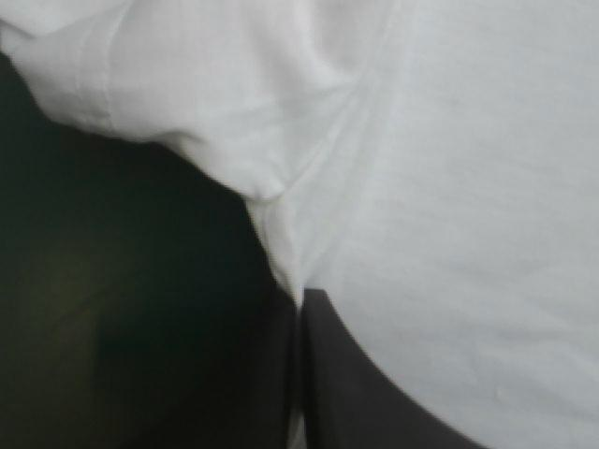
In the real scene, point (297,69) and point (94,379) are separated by ninety-eight millimetres, point to point.
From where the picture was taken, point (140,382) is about one hundred twenty-three millimetres away.
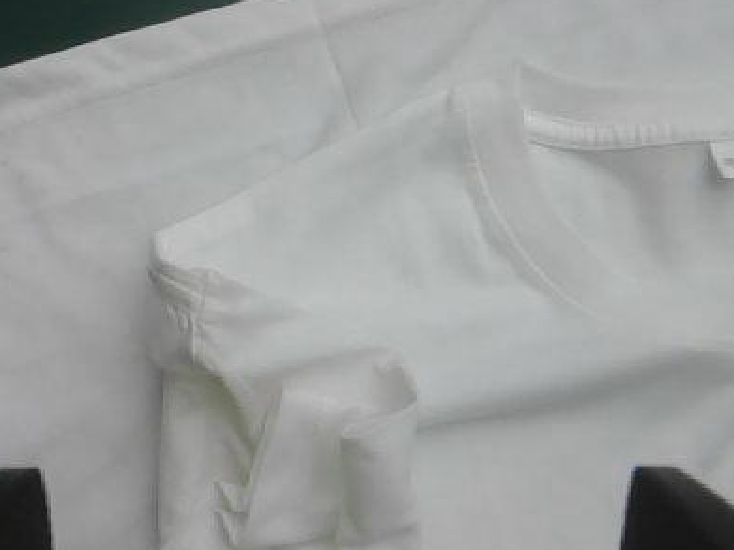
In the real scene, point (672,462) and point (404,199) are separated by one hundred thirty-two millimetres, point to point.
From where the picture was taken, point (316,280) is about three hundred thirty-one millimetres away.
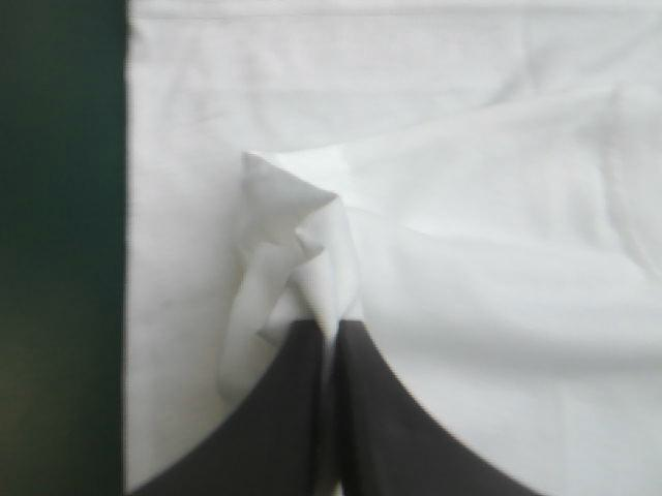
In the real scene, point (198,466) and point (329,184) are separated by one hundred fifty-four millimetres, point to point.
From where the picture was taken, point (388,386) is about eighty-six millimetres away.
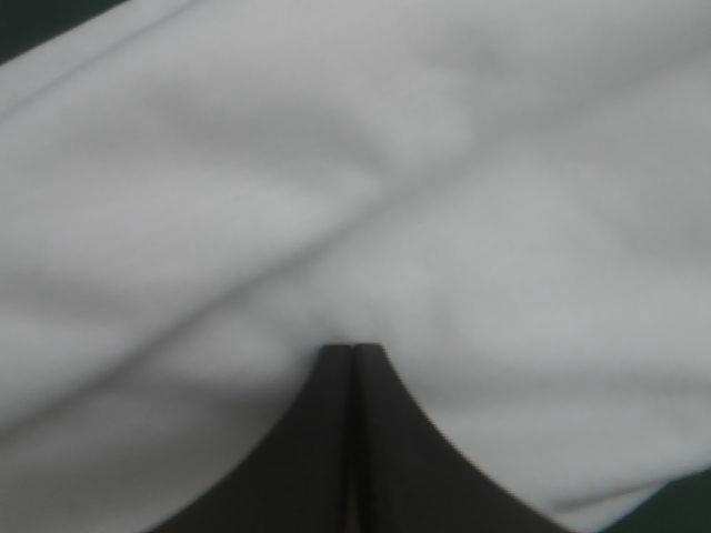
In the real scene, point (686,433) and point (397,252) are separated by eighty-four millimetres, point to point.
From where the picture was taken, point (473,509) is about sixty-two millimetres away.
